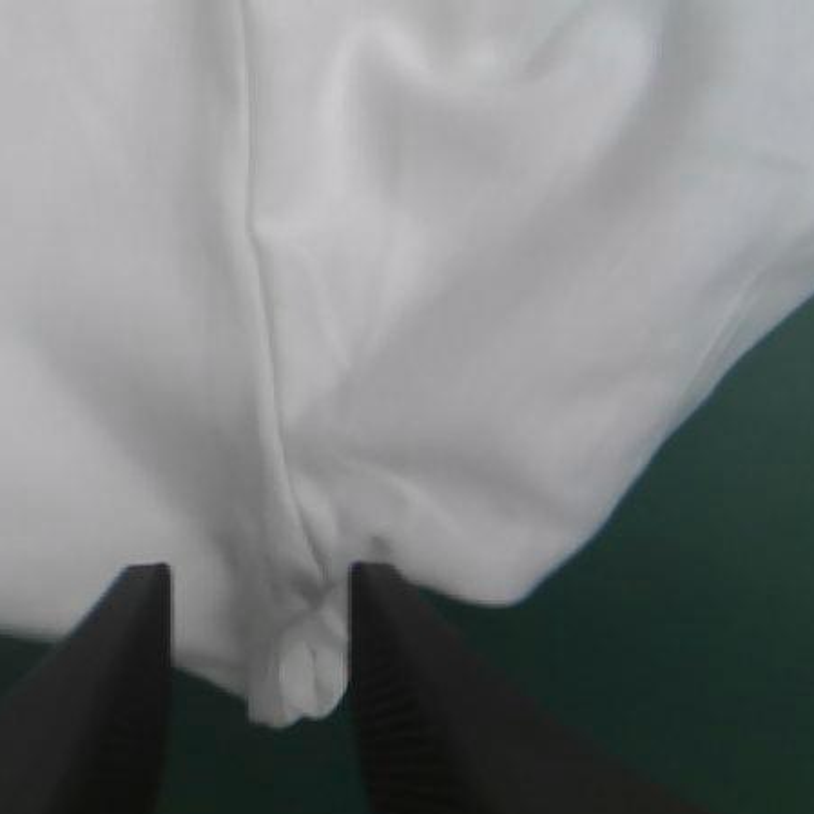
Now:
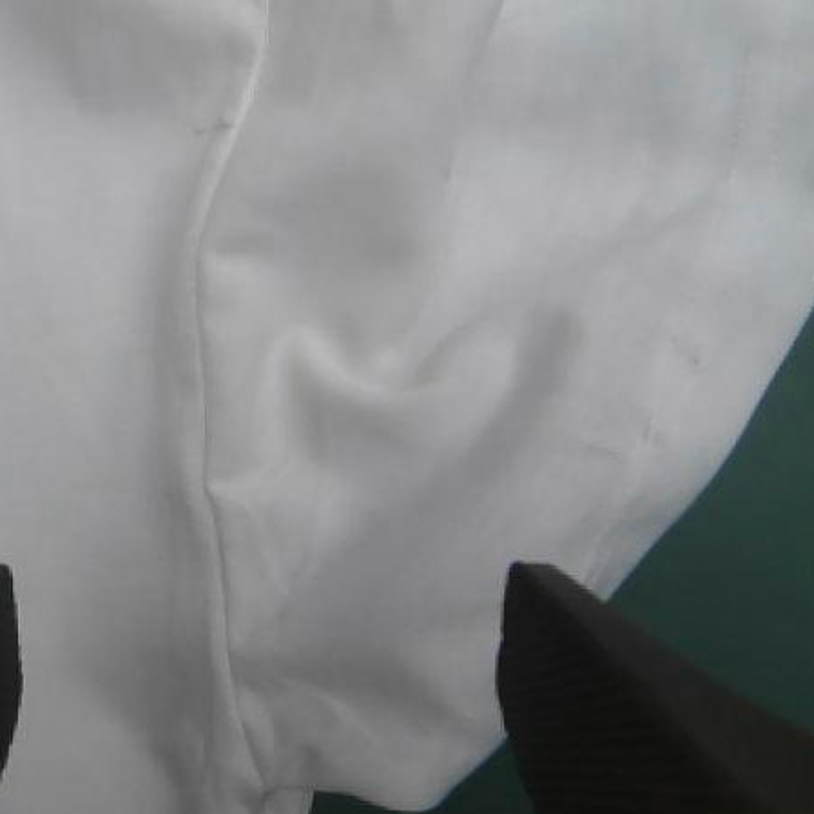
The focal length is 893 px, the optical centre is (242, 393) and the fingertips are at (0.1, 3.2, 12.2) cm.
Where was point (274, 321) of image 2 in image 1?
[343, 19]
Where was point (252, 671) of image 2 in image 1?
[309, 452]
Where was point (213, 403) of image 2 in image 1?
[261, 117]
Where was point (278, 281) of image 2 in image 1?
out of view
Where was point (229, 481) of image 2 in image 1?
[280, 219]
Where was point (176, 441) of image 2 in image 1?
[216, 168]
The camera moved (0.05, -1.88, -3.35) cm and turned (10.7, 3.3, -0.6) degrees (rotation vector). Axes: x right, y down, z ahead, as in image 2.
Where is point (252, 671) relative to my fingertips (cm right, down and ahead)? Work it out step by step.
Same point in image 1: (309, 452)
Lens distortion: small
Without the rotation = (309, 452) rotated by (-10.7, -3.3, 0.6) degrees = (257, 624)
Parallax in y = 624 - 671 = -47 px
Pixels from centre = 624 - 393 = 231 px
Depth = (focal length * move down - pixels from centre * move ahead) / parallax = (893 * (-1.88) - 231 * (-3.35)) / (-47) = (-1678.84 - (-773.85)) / (-47) = -904.99 / (-47) = 19.3 cm
Right of the camera = (x - centre x) * depth / focal length = (252 - 242) * 19.3 / 893 = 0.2 cm
Down from the camera = (y - centre y) * depth / focal length = (671 - 393) * 19.3 / 893 = 6.0 cm
From the fingertips = (right, down, depth) - fingertips = (0.2, 6.0, 19.3) - (0.1, 3.2, 12.2) = (0.1, 2.8, 7.1) cm
Between the fingers? no
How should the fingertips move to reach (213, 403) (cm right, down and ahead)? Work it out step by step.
Same point in image 1: (261, 117)
Lens distortion: small
Without the rotation = (261, 117) rotated by (-10.7, -3.3, 0.6) degrees = (212, 292)
Parallax in y = 292 - 403 = -111 px
Pixels from centre = 292 - 393 = -101 px
Depth = (focal length * move down - pixels from centre * move ahead) / parallax = (893 * (-1.88) - (-101) * (-3.35)) / (-111) = (-1678.84 - 338.35) / (-111) = -2017.19 / (-111) = 18.2 cm
Right of the camera = (x - centre x) * depth / focal length = (213 - 242) * 18.2 / 893 = -0.6 cm
Down from the camera = (y - centre y) * depth / focal length = (403 - 393) * 18.2 / 893 = 0.2 cm
From the fingertips = (right, down, depth) - fingertips = (-0.6, 0.2, 18.2) - (0.1, 3.2, 12.2) = (-0.7, -3.0, 6.0) cm
Between the fingers? no
